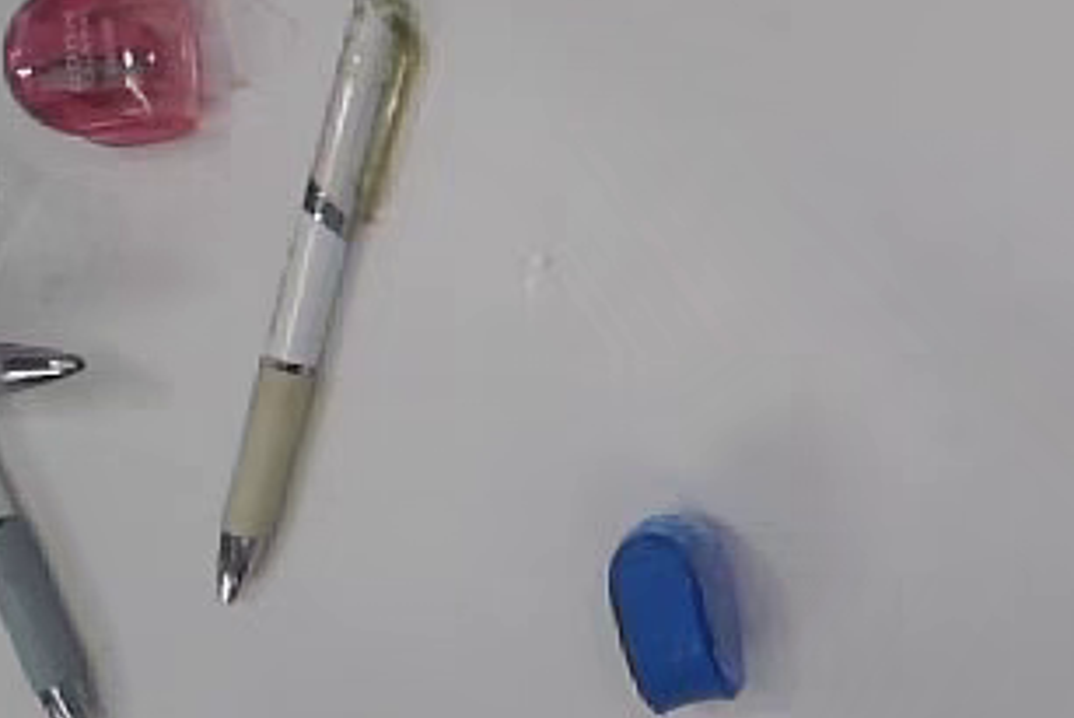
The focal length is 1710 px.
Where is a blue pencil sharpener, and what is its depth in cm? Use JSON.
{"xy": [676, 614], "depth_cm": 33.9}
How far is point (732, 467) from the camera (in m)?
0.373
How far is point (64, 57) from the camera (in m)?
0.377
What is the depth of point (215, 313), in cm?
39.1
